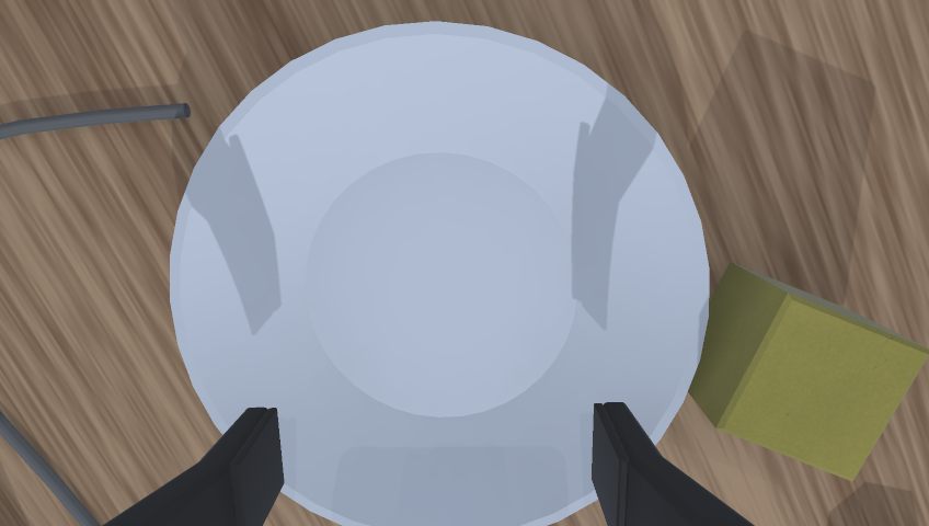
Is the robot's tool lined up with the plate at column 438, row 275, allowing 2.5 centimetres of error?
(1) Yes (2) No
2
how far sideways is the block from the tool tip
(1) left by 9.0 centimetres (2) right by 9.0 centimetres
2
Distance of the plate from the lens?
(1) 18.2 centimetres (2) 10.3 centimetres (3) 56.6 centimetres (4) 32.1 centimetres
1
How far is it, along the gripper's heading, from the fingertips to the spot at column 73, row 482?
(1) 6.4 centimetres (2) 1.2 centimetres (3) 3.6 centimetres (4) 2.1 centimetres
3
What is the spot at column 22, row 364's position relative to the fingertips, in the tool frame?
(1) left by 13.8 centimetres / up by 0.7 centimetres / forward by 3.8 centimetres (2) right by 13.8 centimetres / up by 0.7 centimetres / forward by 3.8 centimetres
1
